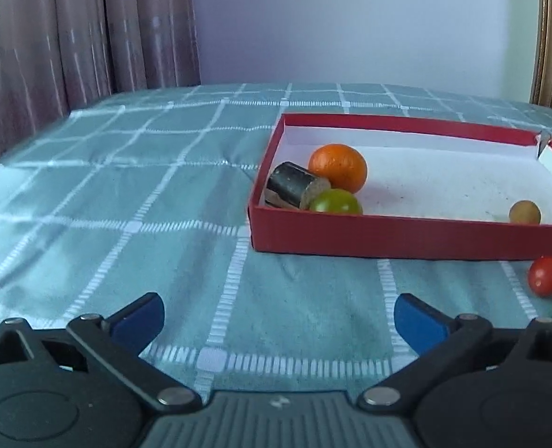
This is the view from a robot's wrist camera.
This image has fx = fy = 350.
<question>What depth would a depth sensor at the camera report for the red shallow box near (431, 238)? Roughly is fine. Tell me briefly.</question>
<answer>The depth is 19 cm.</answer>
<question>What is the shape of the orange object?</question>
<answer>Roughly round</answer>
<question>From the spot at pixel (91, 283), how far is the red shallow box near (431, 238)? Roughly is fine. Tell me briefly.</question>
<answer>Around 21 cm, point to point.</answer>
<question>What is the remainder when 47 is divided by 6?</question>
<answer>5</answer>
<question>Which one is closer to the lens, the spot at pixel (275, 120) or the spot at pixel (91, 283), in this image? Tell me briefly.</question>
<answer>the spot at pixel (91, 283)</answer>
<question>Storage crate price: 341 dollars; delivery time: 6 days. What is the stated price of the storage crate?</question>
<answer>341 dollars</answer>
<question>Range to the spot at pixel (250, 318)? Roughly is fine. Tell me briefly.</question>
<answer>The depth is 17 cm.</answer>
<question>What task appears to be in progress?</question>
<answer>The gripper appears to be sorting or moving small objects into or out of a box.</answer>
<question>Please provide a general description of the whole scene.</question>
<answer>A shallow red box with a pale interior rests on a table covered by a blue-green cloth with white lines. Several small objects, including an orange one and a green one, are inside the box, and a small red object lies outside it. The black fingers of a gripper with blue pads are visible along the lower edge, and a dark curtain hangs in the background.</answer>
